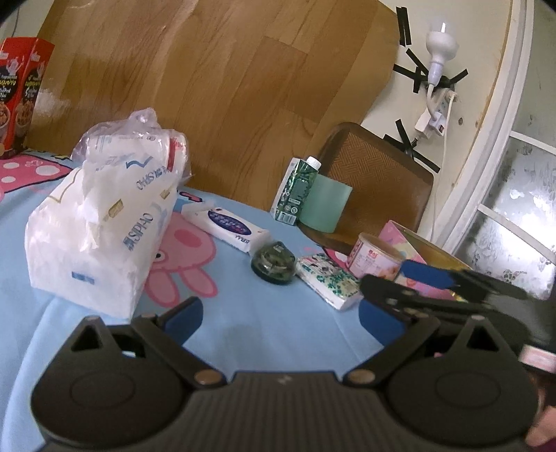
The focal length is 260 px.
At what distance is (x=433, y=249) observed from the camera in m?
0.53

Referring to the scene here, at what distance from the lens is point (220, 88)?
396 millimetres

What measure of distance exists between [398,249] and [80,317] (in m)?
0.44

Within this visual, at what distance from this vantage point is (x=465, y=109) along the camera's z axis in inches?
21.64

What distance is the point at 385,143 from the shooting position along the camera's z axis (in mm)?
528

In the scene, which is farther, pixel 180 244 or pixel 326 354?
pixel 180 244

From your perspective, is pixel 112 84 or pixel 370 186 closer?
pixel 112 84

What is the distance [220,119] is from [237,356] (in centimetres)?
40.6

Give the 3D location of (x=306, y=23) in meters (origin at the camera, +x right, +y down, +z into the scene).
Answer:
(0.041, -0.400, 0.357)

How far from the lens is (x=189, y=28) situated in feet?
1.05

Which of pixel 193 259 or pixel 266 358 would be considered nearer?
pixel 266 358

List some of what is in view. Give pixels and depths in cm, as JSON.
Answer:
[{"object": "wooden chair", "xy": [378, 181], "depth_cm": 55.2}, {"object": "blue label", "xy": [227, 223], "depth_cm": 30.7}, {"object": "green carton", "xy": [295, 189], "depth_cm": 45.6}, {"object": "big white tissue pack", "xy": [101, 229], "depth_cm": 11.5}]

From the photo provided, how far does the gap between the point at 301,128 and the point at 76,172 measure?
0.43 metres

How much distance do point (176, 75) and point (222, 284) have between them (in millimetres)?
383

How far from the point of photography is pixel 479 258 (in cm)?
59.6

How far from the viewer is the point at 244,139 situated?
1.498 ft

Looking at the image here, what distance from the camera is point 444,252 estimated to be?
531 mm

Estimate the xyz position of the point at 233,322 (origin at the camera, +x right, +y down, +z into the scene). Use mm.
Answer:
(-38, 63, 186)
